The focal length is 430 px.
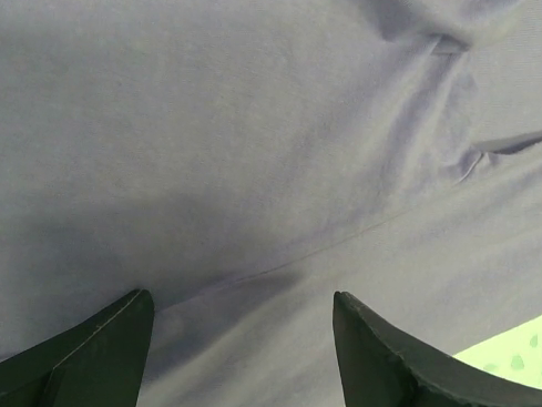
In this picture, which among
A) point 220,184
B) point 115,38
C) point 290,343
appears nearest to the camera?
point 115,38

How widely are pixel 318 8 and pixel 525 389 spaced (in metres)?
0.128

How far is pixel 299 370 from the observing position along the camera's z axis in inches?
7.24

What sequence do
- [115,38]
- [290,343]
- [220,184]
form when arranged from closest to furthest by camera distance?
[115,38] < [220,184] < [290,343]

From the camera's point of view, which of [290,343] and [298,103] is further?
[290,343]

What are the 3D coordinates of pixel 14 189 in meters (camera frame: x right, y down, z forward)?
(-0.076, -0.004, 0.127)

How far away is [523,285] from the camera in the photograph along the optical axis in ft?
0.761

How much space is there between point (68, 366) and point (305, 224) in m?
0.104

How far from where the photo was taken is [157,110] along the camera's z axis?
13.8cm

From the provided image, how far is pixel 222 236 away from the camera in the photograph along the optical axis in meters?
0.156

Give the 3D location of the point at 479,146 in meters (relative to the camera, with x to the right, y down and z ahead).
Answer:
(0.092, -0.025, 0.194)

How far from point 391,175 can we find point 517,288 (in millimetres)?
115

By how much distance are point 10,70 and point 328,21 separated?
10.1 cm

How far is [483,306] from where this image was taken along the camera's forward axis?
0.223 m

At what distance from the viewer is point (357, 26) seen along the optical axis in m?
0.157

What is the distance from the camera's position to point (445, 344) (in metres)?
0.218

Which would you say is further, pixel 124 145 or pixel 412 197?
pixel 412 197

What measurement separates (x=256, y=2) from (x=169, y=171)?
0.200 ft

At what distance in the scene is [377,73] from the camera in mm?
164

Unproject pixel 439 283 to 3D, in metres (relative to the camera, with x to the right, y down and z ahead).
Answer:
(0.081, 0.038, 0.206)

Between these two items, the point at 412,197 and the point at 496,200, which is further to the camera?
the point at 496,200

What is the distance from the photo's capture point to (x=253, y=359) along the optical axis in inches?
6.77

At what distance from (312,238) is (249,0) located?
0.087 m
